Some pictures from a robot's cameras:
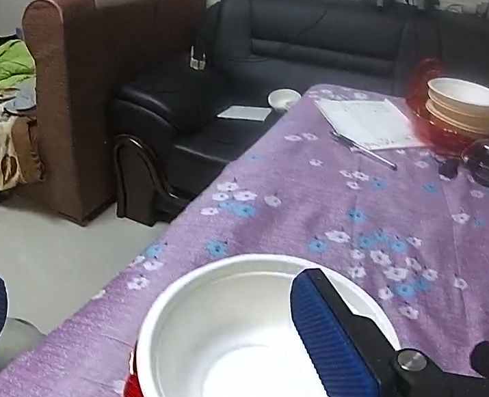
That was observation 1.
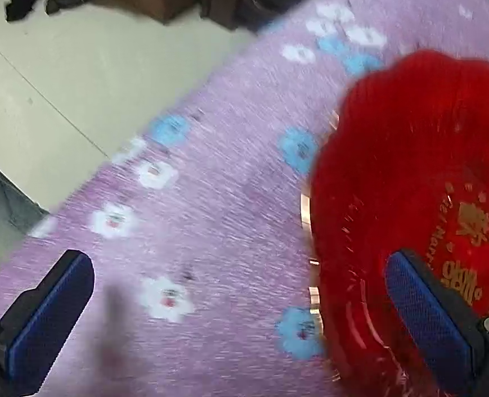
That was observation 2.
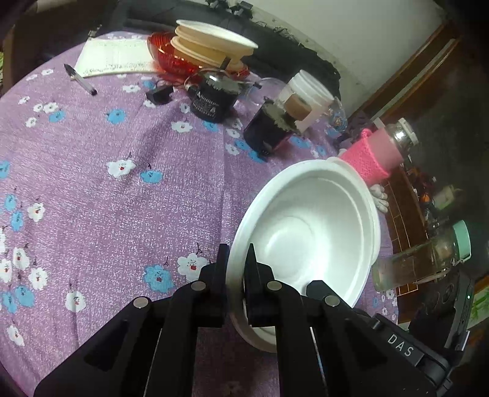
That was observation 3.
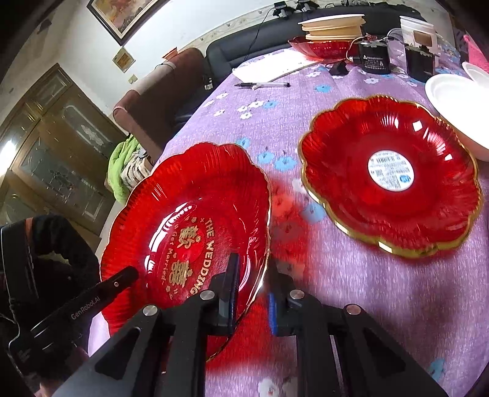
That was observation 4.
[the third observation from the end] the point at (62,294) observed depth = 9 cm
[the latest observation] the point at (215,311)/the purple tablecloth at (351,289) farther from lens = the purple tablecloth at (351,289)
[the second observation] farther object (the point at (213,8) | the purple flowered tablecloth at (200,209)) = the point at (213,8)
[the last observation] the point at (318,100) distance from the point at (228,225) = 20 cm
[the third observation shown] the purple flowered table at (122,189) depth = 14 cm
